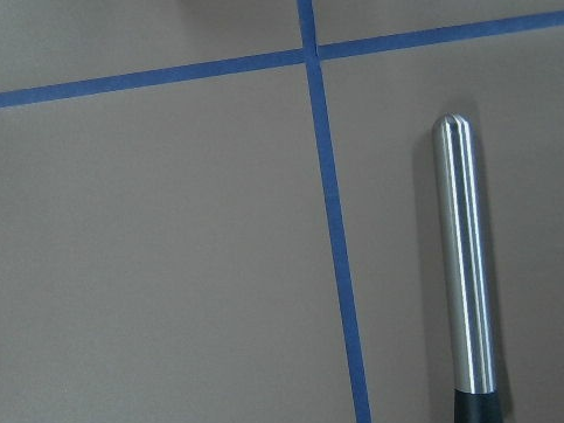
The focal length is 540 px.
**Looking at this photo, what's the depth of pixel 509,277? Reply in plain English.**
The distance between the lens and pixel 509,277 is 35.8 centimetres.

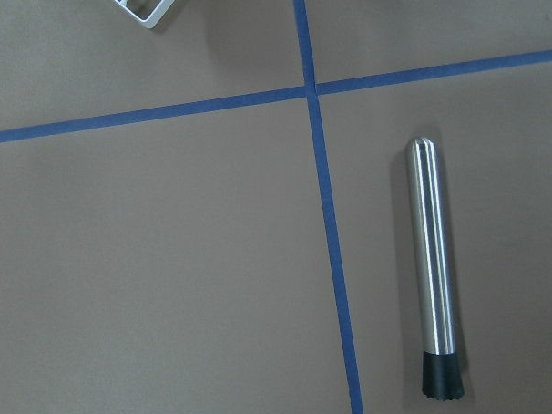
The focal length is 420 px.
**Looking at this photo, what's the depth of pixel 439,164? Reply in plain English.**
The distance between the lens and pixel 439,164 is 35.5 centimetres.

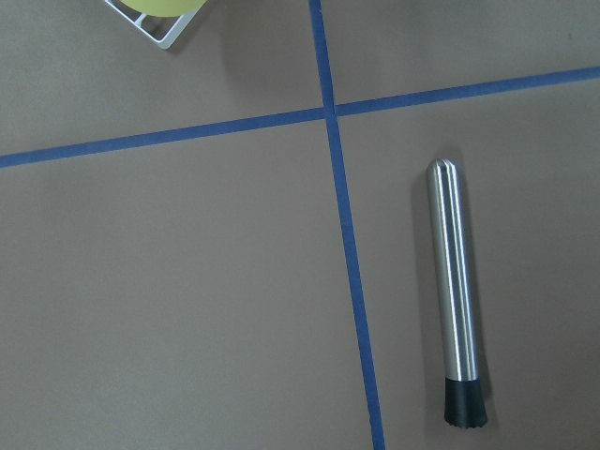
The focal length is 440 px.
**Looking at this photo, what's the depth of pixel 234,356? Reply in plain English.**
The distance between the lens and pixel 234,356 is 36.4 centimetres.

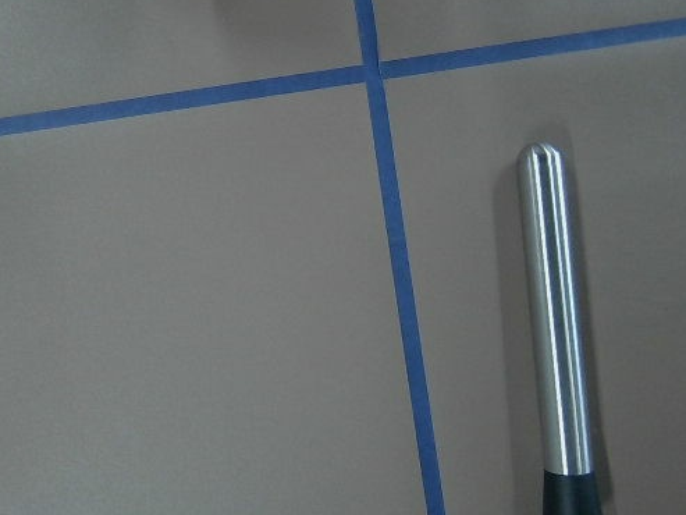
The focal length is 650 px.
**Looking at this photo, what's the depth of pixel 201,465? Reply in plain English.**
The distance between the lens and pixel 201,465 is 36.1 centimetres.

